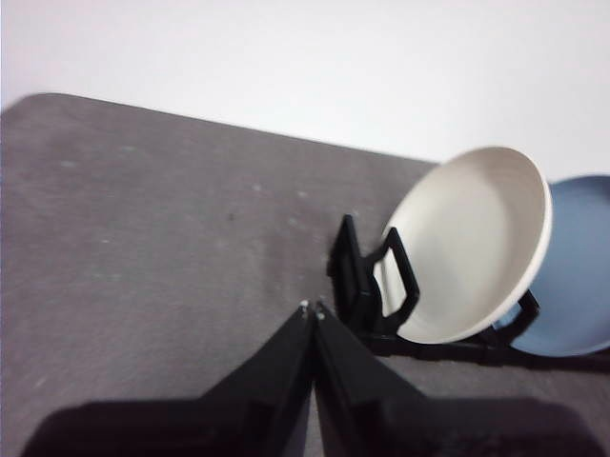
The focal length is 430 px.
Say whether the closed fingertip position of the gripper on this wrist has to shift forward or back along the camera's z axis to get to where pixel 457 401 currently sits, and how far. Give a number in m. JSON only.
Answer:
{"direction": "back", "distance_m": 0.075}

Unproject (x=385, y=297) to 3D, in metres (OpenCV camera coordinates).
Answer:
(0.079, 0.074, 0.465)

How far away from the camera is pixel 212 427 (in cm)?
5.3

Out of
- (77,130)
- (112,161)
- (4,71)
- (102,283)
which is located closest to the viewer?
(102,283)

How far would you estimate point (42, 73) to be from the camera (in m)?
0.686

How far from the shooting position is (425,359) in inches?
16.63

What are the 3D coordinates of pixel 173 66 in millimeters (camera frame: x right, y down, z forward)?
(-222, -262, 699)

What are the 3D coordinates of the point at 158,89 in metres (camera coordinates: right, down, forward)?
(-0.253, -0.231, 0.716)

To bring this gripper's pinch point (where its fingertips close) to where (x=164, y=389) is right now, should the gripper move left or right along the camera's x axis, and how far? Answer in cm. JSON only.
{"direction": "left", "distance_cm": 11.3}

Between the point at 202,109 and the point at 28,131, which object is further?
the point at 202,109

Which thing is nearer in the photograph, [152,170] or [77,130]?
[152,170]

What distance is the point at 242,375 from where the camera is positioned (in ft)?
0.288

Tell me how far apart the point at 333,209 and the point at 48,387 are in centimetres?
39.3

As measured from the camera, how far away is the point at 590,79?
29.92 inches

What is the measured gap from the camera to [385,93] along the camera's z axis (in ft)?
2.472

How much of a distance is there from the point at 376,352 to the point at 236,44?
1.728 feet

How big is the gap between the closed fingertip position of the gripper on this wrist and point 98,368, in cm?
27.4

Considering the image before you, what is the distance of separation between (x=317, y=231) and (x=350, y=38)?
34.5cm

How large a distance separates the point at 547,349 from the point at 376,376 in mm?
385

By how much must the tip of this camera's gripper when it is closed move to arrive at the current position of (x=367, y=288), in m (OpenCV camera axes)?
(0.047, 0.023, 0.236)

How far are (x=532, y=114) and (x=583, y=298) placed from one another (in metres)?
0.491

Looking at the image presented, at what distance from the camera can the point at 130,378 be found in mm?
335

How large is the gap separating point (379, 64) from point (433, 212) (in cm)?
35.8

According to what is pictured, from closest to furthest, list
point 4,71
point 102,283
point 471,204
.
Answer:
point 102,283 < point 471,204 < point 4,71

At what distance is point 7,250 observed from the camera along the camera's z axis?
41.0cm

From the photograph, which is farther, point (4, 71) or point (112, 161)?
point (4, 71)

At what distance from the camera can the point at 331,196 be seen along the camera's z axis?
63.7 cm
